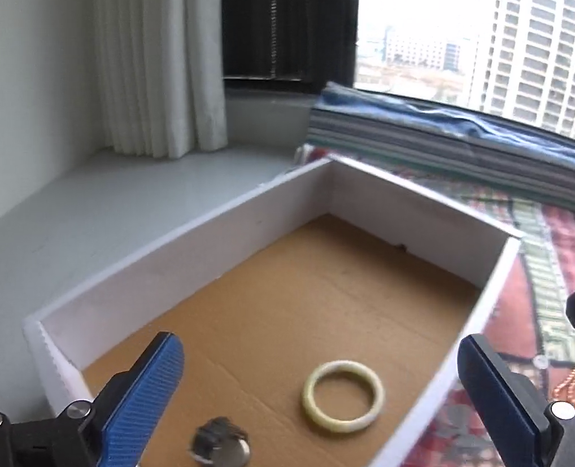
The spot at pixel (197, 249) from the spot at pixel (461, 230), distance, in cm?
33.5 cm
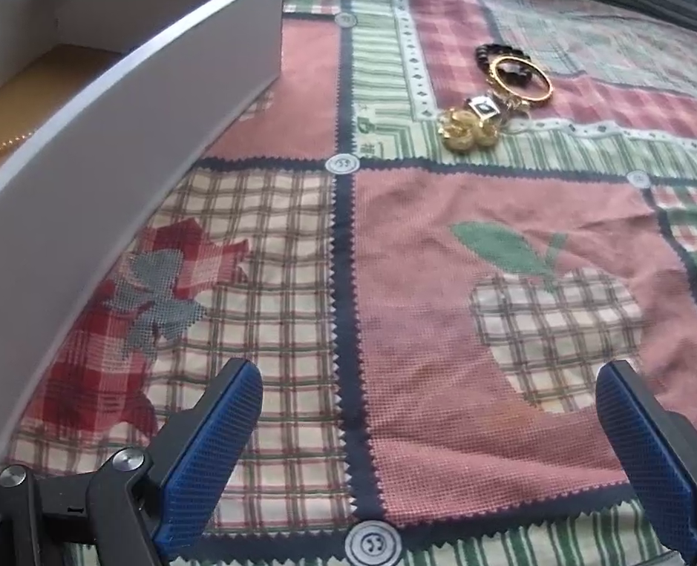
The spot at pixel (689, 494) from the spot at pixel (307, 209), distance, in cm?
25.3 cm
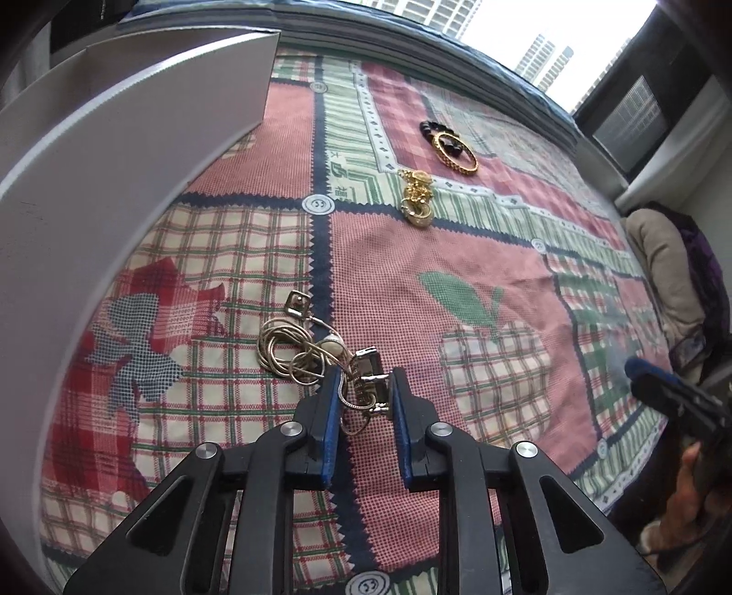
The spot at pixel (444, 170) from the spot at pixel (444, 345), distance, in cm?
20.7 cm
